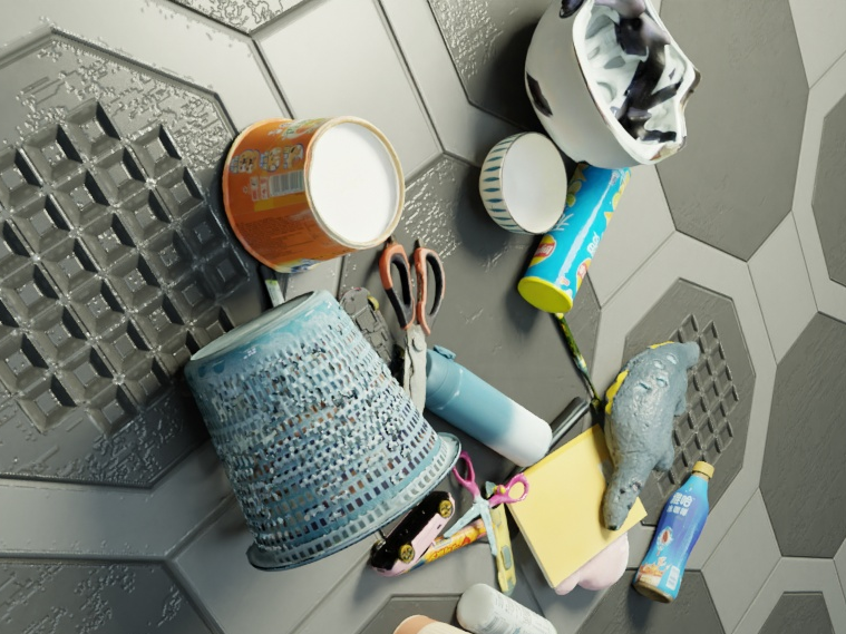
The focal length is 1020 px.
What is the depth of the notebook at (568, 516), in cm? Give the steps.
Opposite edges: (542, 458), (596, 555)
True size across the line of sight ≈ 14.5 cm
Apparent size = √((596 − 542)² + (555 − 458)²) = 111 px
Depth = focal length × true size / apparent size = 1020 × 14.5 / 111 = 133.2 cm
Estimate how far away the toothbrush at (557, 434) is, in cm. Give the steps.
Opposite edges: (491, 503), (593, 405)
True size across the line of sight ≈ 17.9 cm
Apparent size = √((593 − 491)² + (503 − 405)²) = 141 px
Depth = focal length × true size / apparent size = 1020 × 17.9 / 141 = 129.5 cm
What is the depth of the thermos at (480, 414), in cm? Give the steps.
Opposite edges: (426, 359), (549, 450)
True size across the line of sight ≈ 17.8 cm
Apparent size = √((549 − 426)² + (450 − 359)²) = 153 px
Depth = focal length × true size / apparent size = 1020 × 17.8 / 153 = 118.7 cm
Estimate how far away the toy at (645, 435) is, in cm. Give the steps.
Opposite edges: (661, 343), (613, 531)
True size across the line of sight ≈ 26.7 cm
Apparent size = √((661 − 613)² + (531 − 343)²) = 194 px
Depth = focal length × true size / apparent size = 1020 × 26.7 / 194 = 140.4 cm
